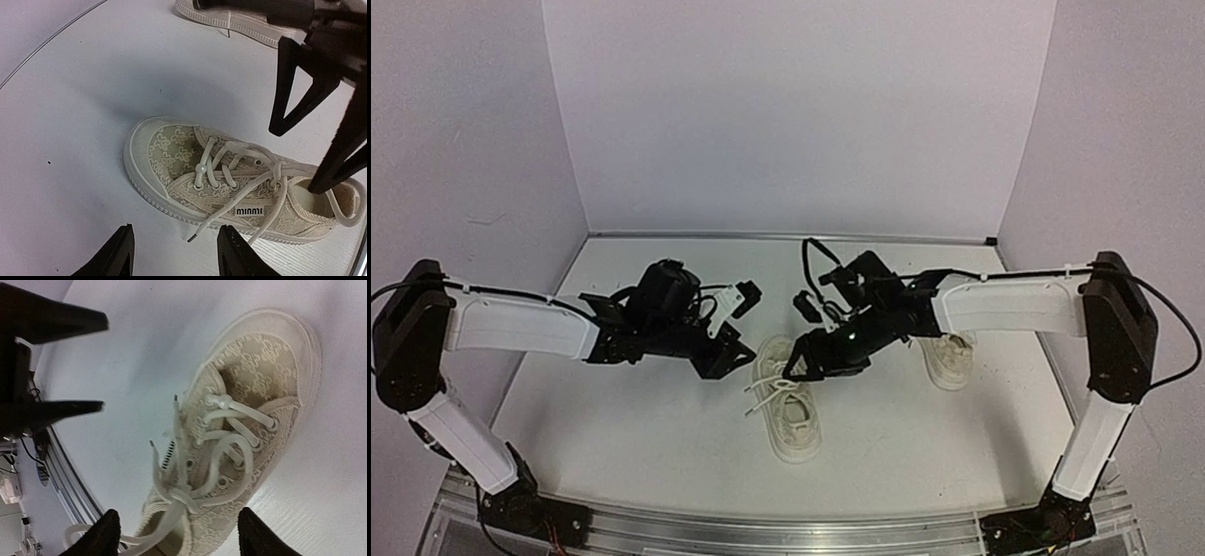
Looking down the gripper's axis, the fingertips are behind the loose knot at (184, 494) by 1.2 in.
